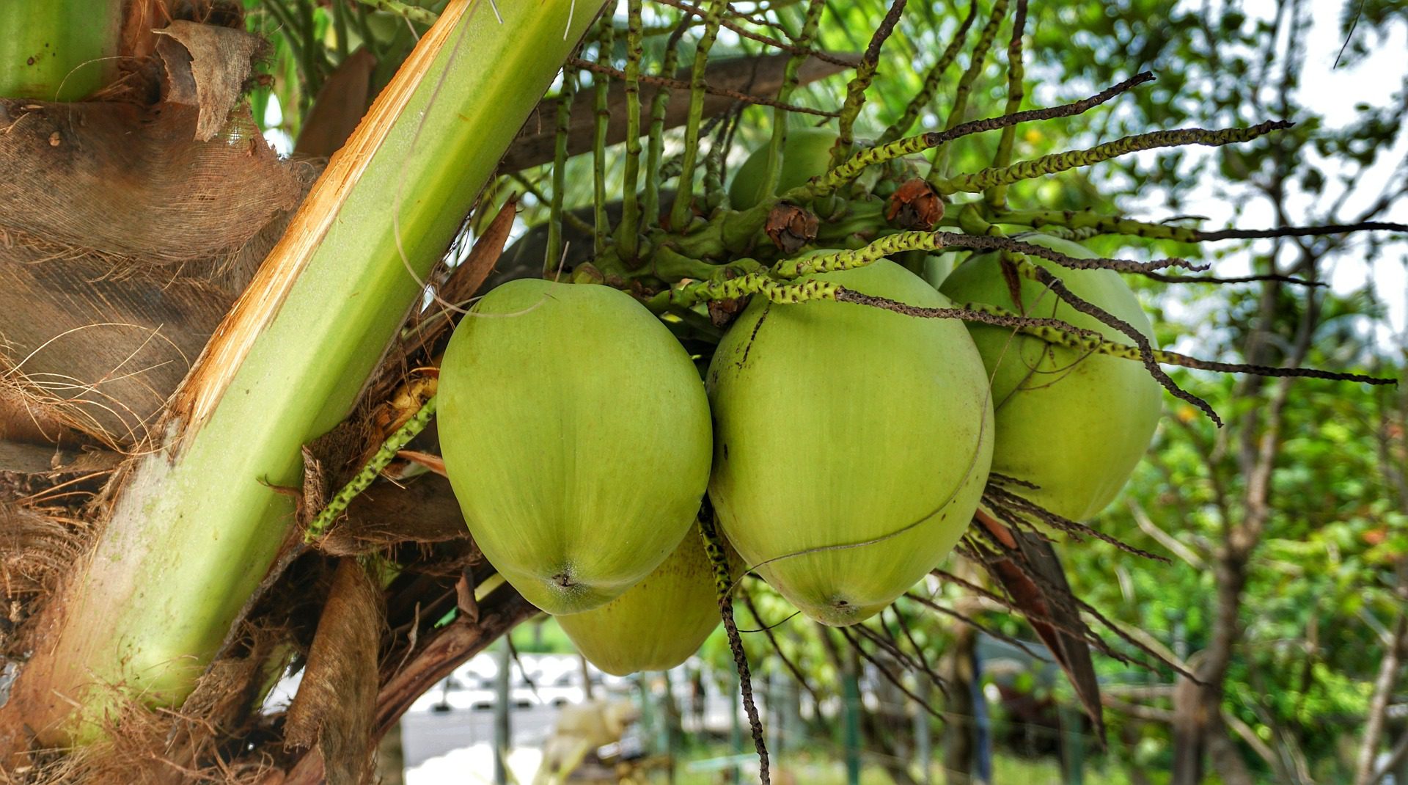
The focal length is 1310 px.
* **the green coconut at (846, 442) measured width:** 165 millimeters
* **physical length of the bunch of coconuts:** 421 millimeters
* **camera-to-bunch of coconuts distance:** 775 millimeters
